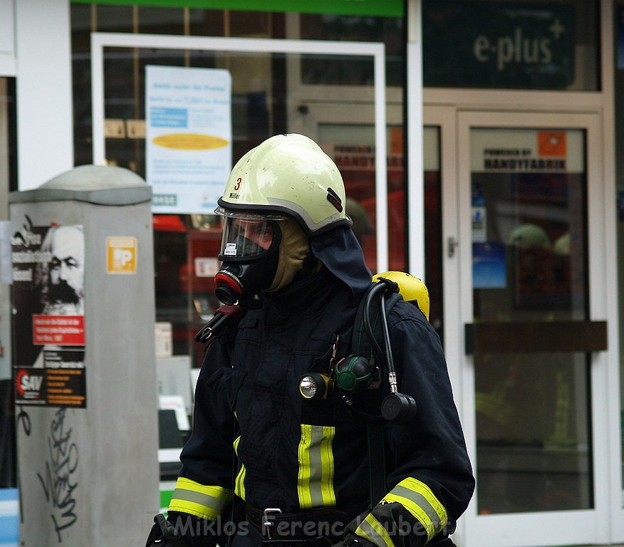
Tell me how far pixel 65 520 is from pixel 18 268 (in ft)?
3.95

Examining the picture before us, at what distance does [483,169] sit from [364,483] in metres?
8.14

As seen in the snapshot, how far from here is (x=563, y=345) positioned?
12.5 metres

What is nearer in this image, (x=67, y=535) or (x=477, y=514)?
(x=67, y=535)

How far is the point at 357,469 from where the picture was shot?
4.62 m

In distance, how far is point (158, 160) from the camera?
10375 millimetres

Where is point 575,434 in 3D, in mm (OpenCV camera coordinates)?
(1805, 1107, 12984)

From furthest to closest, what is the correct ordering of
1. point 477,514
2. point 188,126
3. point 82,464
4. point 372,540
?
1. point 477,514
2. point 188,126
3. point 82,464
4. point 372,540

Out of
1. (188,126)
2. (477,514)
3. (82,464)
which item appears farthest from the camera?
(477,514)

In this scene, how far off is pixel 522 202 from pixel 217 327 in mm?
7784

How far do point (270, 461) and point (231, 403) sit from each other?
13.9 inches

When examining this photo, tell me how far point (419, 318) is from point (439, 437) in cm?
42

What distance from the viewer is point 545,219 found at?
42.1 feet

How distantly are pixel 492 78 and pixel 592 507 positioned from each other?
2.94 metres

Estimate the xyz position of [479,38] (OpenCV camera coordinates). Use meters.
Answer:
(1.11, -1.55, 12.52)

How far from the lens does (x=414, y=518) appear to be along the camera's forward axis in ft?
13.9

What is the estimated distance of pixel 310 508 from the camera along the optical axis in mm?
4609

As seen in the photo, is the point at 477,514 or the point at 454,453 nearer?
the point at 454,453

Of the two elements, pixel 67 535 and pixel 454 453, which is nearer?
pixel 454 453

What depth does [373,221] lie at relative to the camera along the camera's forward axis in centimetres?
1095

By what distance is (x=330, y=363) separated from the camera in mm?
4625

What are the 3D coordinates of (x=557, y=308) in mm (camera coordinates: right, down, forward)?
(1668, 240, 12867)

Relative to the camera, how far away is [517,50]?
12586mm
